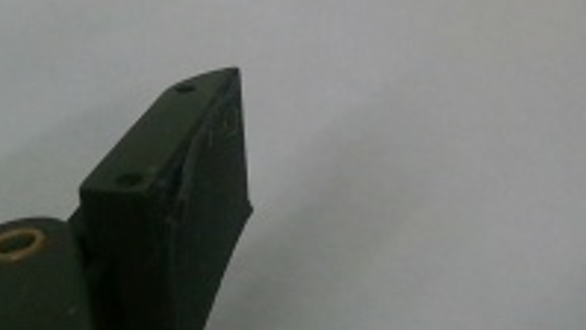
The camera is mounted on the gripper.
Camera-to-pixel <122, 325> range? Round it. Around 8 cm
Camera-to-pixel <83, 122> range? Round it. Around 15 cm
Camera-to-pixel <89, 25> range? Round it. Around 16 cm
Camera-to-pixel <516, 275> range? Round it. Around 15 cm
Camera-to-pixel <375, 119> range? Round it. Around 17 cm
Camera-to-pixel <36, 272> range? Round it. Around 7 cm
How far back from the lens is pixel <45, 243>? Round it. Around 7 cm
